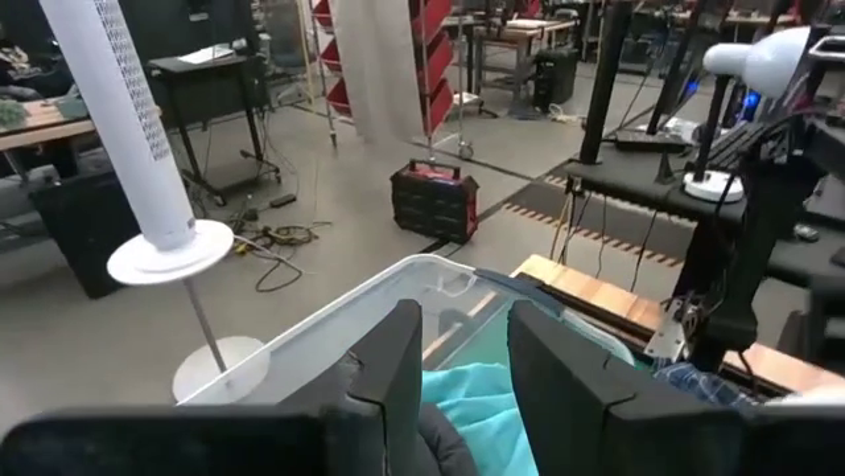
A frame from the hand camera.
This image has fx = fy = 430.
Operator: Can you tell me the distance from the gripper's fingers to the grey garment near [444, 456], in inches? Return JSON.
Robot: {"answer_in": 14.4}
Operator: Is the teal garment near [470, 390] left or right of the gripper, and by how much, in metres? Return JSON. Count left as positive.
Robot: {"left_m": -0.042}
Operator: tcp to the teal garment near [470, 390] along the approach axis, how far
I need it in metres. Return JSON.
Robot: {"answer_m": 0.324}
